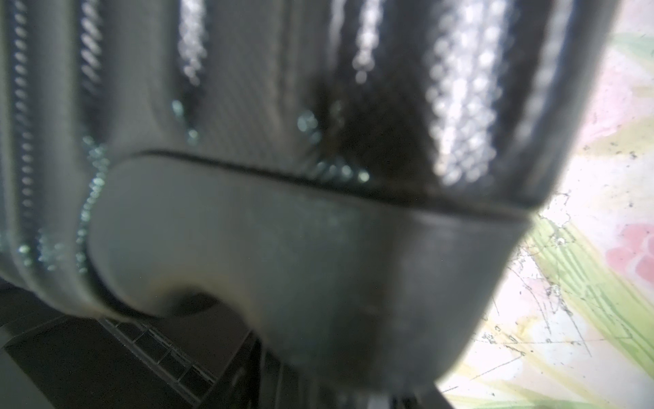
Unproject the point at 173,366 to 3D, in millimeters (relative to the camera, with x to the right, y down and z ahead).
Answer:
(-134, 139, 203)

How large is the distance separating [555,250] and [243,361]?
0.261m

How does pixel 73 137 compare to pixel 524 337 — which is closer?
pixel 73 137

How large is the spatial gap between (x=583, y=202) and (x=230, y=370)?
10.83 inches

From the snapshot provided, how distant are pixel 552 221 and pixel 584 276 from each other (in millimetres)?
49

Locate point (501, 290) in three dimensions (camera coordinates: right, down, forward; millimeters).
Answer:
(166, 79, 213)

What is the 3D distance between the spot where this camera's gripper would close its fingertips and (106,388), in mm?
215

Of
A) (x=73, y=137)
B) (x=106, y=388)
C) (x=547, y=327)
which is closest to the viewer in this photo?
(x=73, y=137)

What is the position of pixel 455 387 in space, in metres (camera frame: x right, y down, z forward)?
(0.134, 0.178, 0.232)

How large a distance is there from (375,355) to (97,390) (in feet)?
0.831

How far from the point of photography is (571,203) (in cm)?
19.2

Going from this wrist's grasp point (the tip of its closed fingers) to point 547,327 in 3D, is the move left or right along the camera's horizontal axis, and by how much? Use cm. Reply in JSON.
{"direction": "right", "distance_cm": 20.0}

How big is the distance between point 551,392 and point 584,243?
0.131m

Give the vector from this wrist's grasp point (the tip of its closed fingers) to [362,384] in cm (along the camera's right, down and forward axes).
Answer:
(0.9, -1.1, -4.3)

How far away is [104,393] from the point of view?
179mm

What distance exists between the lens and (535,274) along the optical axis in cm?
20.4

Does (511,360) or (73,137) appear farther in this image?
(511,360)

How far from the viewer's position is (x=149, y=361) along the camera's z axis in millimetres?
203

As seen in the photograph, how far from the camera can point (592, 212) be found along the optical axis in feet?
0.616

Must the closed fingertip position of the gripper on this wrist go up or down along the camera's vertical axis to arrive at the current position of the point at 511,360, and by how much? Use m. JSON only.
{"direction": "down", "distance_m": 0.090}

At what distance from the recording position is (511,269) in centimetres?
20.9

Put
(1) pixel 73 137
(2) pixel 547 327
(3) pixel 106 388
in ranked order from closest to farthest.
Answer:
(1) pixel 73 137
(3) pixel 106 388
(2) pixel 547 327

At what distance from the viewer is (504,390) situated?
21.8 centimetres

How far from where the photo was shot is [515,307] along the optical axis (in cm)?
21.0

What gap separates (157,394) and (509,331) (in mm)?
314

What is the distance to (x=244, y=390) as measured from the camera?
0.199 feet

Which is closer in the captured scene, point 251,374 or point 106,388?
point 251,374
